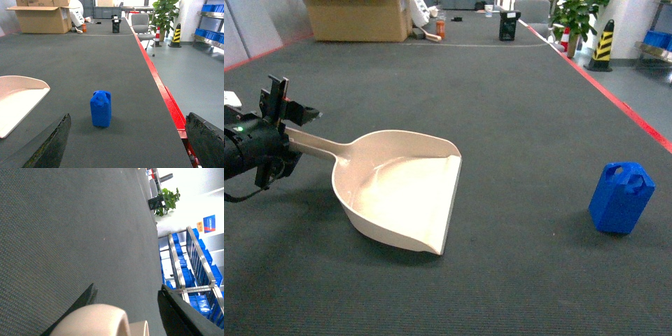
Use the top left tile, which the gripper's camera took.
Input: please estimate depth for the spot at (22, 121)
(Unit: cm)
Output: 38.4 cm
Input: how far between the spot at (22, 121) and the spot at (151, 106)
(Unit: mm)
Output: 381 mm
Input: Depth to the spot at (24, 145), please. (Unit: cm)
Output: 32.2 cm
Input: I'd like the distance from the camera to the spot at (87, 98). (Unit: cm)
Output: 48.1 cm
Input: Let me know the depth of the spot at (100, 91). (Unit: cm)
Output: 34.1 cm
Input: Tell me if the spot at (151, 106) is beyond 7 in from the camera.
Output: Yes
